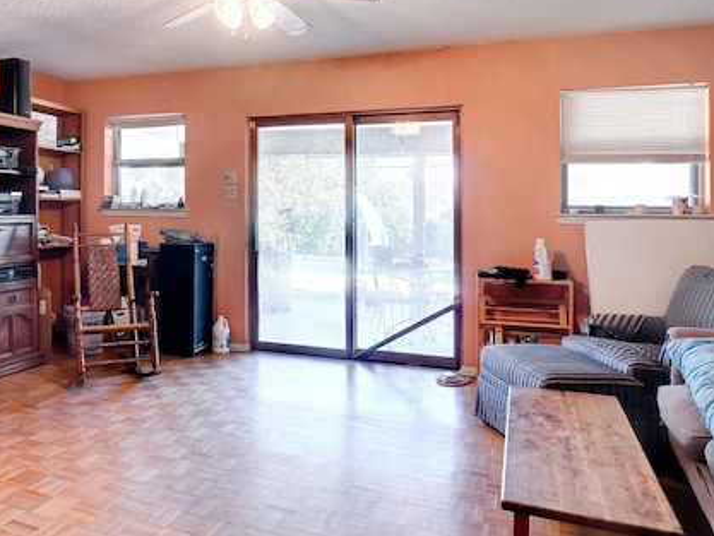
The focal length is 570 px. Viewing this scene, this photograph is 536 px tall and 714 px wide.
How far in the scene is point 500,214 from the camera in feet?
14.1

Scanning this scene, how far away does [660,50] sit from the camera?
13.0ft

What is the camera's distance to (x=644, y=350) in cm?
323

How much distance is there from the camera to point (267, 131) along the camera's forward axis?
477 centimetres

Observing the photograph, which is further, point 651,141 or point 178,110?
point 178,110

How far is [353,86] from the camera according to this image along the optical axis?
4466 mm

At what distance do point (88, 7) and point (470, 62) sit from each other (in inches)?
105

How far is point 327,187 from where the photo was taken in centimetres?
469

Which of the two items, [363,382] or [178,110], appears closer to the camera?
[363,382]

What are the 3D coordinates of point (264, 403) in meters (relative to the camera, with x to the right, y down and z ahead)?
(-0.59, 0.84, 3.54)

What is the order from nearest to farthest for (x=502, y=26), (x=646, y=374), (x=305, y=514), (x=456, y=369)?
(x=305, y=514), (x=646, y=374), (x=502, y=26), (x=456, y=369)

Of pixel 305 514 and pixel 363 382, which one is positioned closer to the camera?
pixel 305 514

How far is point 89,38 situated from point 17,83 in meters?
0.67

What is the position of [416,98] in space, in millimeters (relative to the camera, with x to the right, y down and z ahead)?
(445, -1301, 4352)

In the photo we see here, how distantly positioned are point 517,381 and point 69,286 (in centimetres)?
410

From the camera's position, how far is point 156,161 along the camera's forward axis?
503 centimetres

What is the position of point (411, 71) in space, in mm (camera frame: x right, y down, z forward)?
(409, -1514, 4345)

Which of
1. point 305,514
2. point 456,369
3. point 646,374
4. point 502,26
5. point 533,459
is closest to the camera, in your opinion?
point 533,459

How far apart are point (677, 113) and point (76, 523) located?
4.23 metres

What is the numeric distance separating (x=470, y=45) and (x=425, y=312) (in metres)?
2.04

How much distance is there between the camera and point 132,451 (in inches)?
108

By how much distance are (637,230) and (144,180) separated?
13.2ft

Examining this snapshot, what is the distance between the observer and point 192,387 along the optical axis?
149 inches
